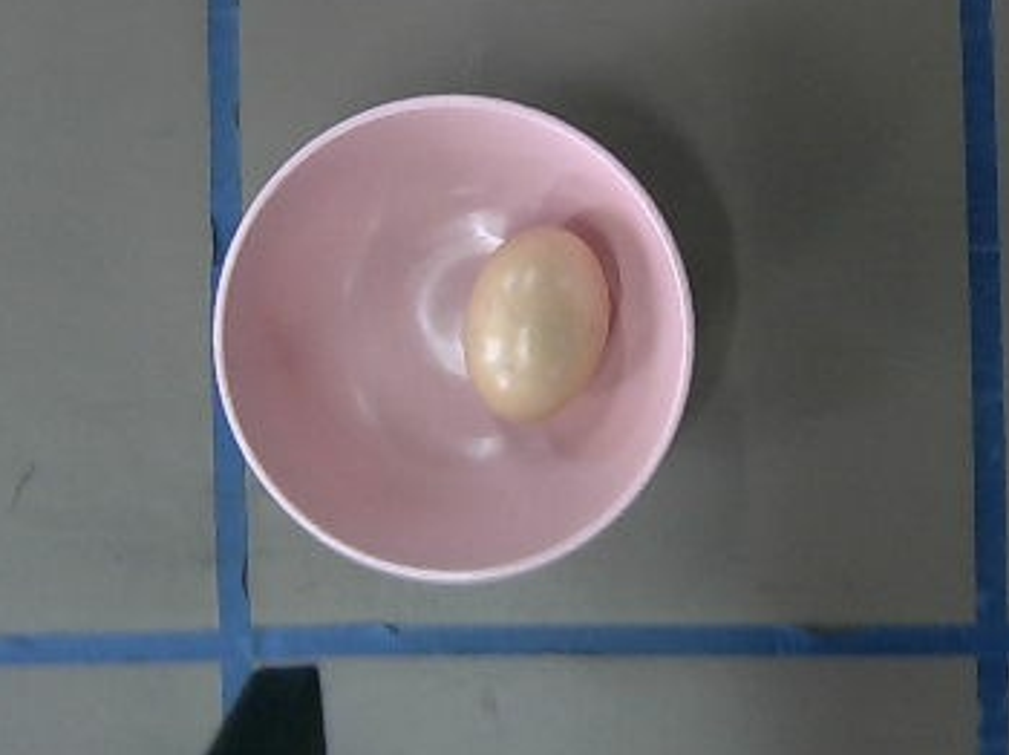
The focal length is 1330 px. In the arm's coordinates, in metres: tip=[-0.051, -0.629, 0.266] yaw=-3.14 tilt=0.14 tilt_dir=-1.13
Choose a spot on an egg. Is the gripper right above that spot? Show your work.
Egg: pixel (537, 321)
Going straight down, the gripper lands at: (709, 414)
Offset right in the image ~ -0.050 m
Offset up in the image ~ 0.032 m
Image right, in the arm's axes = (cos(yaw), sin(yaw)) = (cos(-3.14), sin(-3.14)) = (-1.000, -0.002)
Image up, in the arm's axes = (-sin(yaw), cos(yaw)) = (0.002, -1.000)
Move = offset right * image right + offset up * image up = -0.050 * (-1.000, -0.002) + 0.032 * (0.002, -1.000) = (0.050, -0.032) m
Goal = tip + move = (-0.051, -0.629) + (0.050, -0.032) = (-0.001, -0.661) m
Distance to move = sqrt(0.050**2 + (-0.032)**2) = 0.059 m
Lined up (within 0.02 m)? 0.059 >= 0.02, so no
